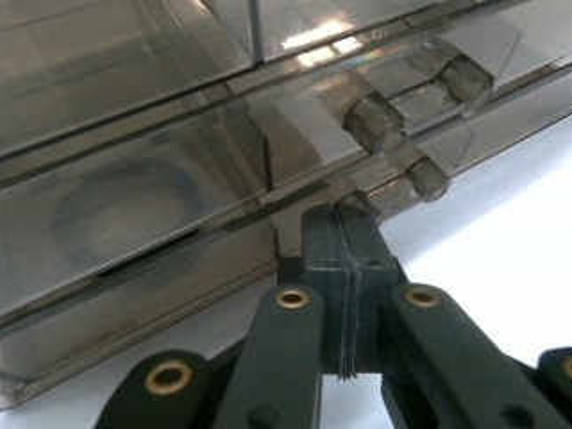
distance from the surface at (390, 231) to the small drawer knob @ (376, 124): 5.7 cm
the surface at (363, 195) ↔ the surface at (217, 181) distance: 4.3 cm
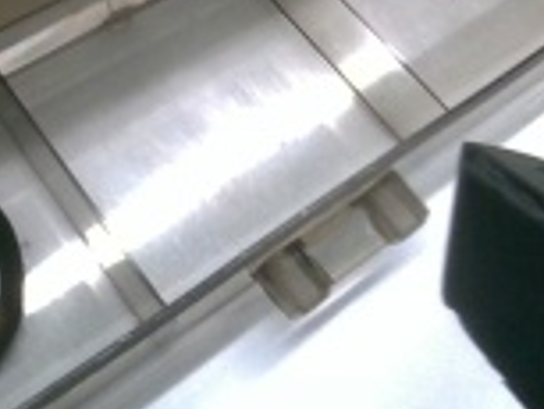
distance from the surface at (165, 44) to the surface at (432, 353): 8.7 cm
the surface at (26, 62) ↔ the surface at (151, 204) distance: 4.3 cm
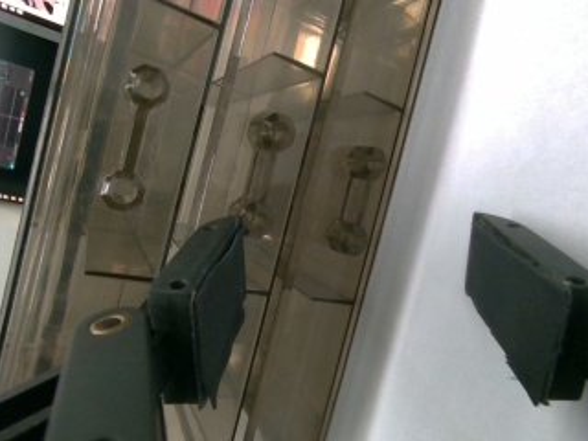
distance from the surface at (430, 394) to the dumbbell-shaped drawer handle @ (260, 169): 8.2 cm
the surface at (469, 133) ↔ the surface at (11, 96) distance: 159.7 cm
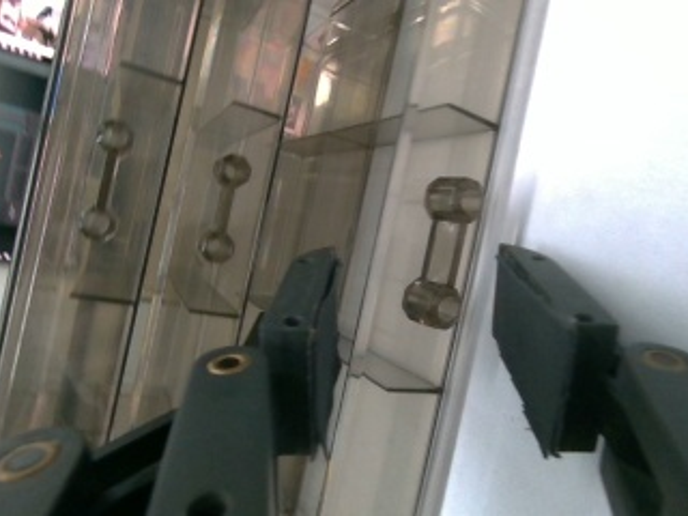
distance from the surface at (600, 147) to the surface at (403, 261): 7.1 cm
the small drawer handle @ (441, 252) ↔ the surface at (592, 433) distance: 5.3 cm
